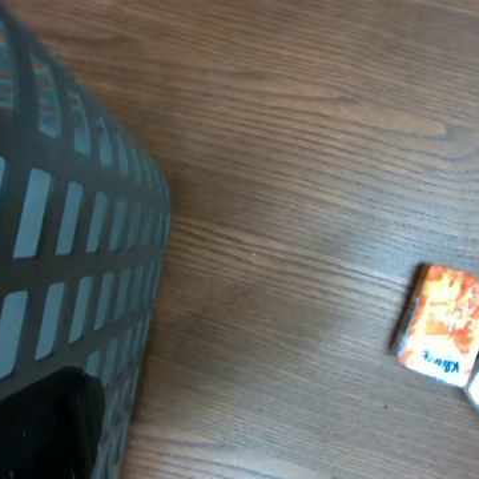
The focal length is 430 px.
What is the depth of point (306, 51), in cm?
33.6
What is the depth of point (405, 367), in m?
0.33
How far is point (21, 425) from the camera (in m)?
0.07
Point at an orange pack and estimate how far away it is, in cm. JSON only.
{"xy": [453, 301], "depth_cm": 30.5}
